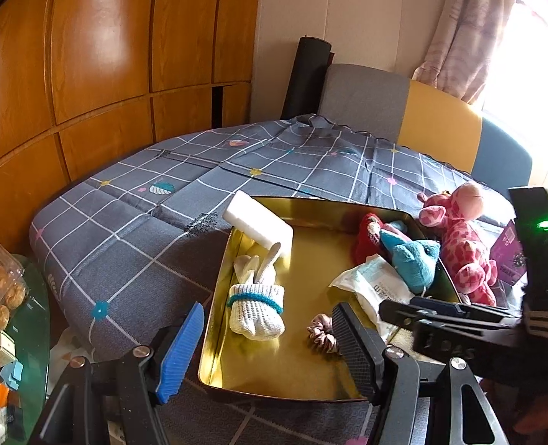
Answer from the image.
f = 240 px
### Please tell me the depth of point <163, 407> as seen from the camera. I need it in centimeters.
about 14.5 cm

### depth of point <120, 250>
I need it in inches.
about 11.6 in

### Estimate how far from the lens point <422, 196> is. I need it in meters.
about 0.420 m

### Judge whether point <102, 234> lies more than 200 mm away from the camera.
yes

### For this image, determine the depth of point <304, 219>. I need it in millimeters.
about 369 mm

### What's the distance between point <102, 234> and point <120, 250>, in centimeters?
about 6.4 cm

